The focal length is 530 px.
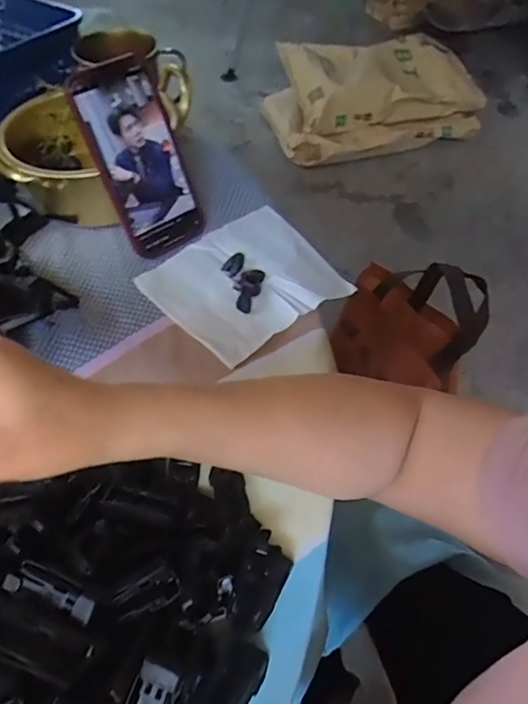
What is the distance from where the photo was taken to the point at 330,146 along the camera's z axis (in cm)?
208.1

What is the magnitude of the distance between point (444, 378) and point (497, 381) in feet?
2.847

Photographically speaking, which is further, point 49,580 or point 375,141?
point 375,141

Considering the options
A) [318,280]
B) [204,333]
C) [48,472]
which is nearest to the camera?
[48,472]

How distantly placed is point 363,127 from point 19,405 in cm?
211.6

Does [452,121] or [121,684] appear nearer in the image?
[121,684]

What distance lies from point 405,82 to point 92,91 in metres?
2.027

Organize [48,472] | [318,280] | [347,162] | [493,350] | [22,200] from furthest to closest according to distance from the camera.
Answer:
[347,162]
[493,350]
[22,200]
[318,280]
[48,472]

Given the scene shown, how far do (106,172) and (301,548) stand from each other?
0.350 meters

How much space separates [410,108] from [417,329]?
166.9cm

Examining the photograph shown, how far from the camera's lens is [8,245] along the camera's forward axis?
512mm

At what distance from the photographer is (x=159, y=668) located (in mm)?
245

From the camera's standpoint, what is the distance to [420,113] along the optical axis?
216.0cm

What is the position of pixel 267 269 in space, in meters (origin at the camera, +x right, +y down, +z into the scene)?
(0.004, -0.076, 0.484)

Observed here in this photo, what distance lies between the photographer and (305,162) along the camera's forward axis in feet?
7.152

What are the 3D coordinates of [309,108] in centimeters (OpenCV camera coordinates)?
(17.7, -94.0, 204.9)

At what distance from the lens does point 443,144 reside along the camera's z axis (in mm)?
2096

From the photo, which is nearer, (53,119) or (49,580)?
(49,580)

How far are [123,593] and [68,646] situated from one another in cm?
3.5

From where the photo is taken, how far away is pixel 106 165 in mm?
463

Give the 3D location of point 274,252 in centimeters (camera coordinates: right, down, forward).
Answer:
(1.0, -9.3, 49.9)

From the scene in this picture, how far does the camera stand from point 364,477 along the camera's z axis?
324 millimetres

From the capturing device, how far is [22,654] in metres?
0.231
